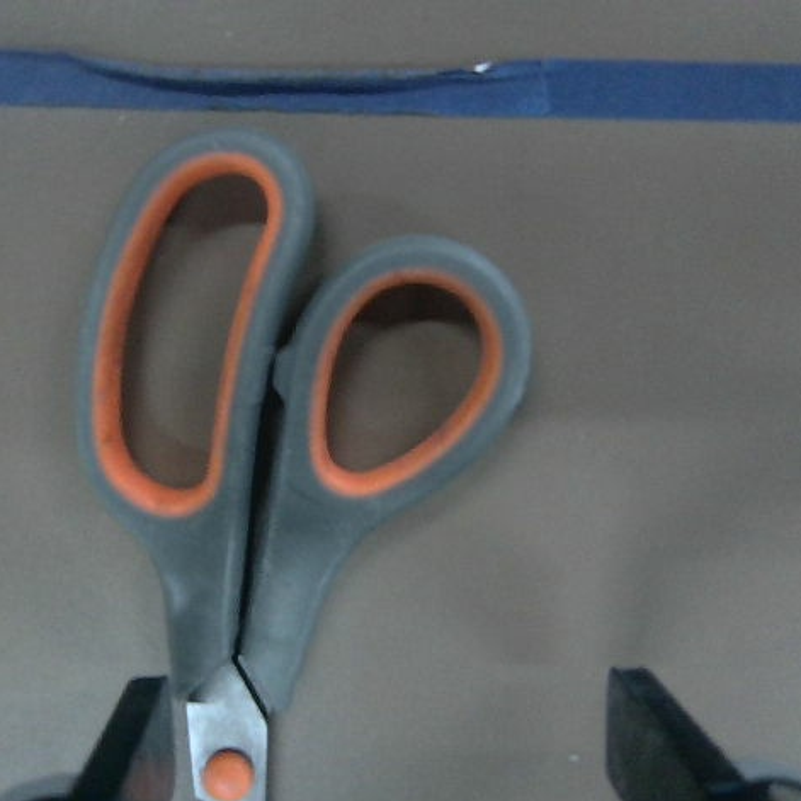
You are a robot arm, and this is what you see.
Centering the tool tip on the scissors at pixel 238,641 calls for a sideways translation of 0.029 metres left.
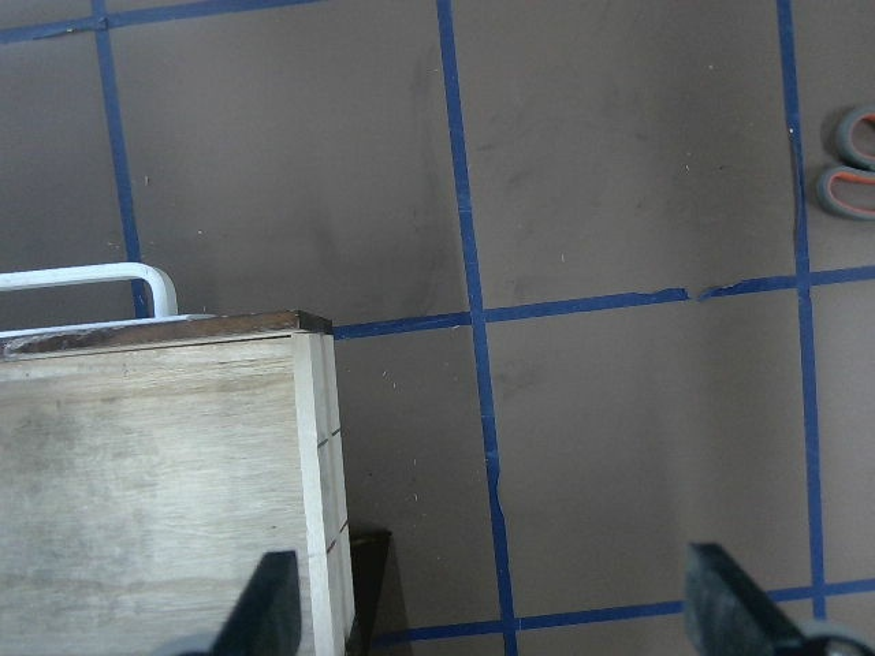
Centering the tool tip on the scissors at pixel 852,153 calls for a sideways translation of 0.273 metres right.
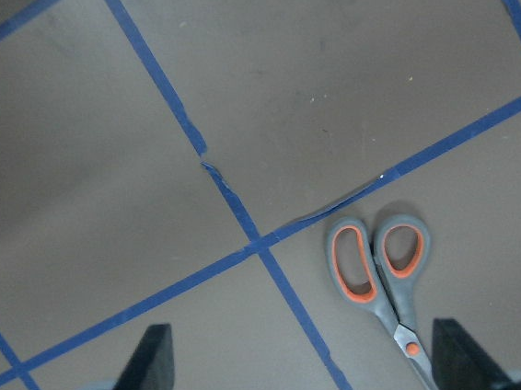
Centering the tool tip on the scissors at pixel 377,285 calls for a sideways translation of 0.071 metres right.
